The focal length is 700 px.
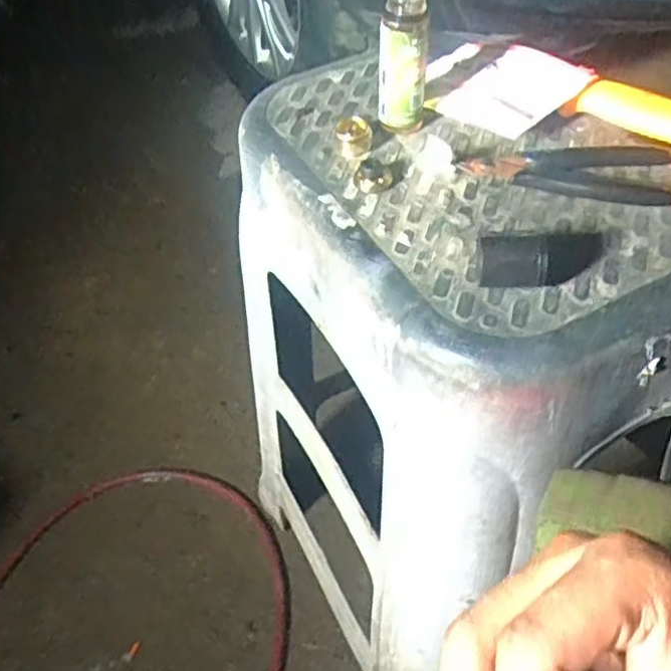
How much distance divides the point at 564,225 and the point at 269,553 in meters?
0.640

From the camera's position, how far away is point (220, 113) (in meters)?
1.509

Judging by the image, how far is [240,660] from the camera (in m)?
0.821

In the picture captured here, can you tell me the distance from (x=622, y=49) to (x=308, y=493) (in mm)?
772

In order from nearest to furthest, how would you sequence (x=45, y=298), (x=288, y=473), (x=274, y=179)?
(x=274, y=179), (x=288, y=473), (x=45, y=298)

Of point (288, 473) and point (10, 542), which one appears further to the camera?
point (10, 542)

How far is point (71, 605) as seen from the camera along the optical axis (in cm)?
88.9

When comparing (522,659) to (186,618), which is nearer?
(522,659)

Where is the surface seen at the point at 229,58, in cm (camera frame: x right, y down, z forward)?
(-22.5, -58.8, 150.8)

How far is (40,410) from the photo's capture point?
1.084m

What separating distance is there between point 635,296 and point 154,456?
0.795m

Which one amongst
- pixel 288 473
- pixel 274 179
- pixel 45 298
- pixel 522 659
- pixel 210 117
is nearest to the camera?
pixel 522 659

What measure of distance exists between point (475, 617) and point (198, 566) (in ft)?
2.486

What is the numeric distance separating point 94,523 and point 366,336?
2.266 feet

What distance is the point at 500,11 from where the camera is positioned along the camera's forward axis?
928 mm

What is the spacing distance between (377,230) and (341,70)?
0.184m

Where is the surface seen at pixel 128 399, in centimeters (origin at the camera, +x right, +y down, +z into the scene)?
(-31.7, 9.8, 107.9)

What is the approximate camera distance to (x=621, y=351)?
35.5 cm

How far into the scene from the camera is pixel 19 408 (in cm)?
108.3

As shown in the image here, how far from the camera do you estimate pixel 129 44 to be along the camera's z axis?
68.62 inches

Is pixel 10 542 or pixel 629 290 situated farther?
pixel 10 542

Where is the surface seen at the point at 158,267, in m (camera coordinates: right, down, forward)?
(-0.320, -0.122, 1.275)

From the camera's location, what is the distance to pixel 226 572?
2.930ft
